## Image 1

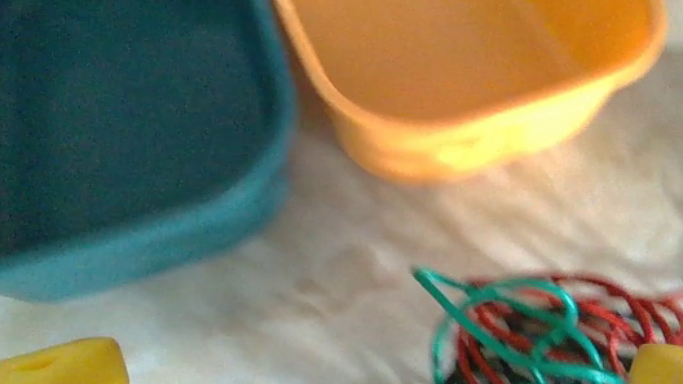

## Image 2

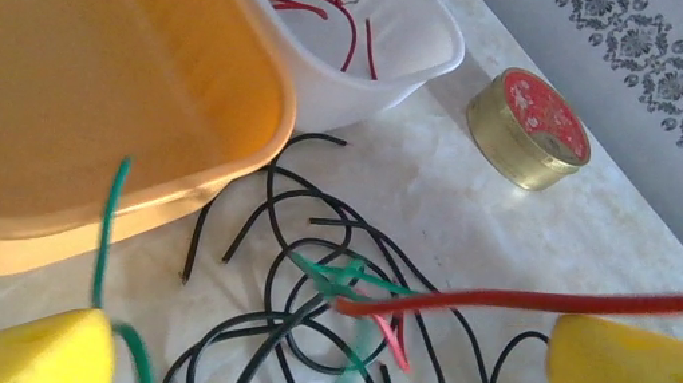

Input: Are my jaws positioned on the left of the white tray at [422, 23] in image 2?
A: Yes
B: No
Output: A
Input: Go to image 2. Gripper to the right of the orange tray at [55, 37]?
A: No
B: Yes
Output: B
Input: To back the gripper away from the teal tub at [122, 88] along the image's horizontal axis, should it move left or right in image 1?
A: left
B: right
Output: B
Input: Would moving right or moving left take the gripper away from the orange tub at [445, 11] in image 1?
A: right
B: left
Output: B
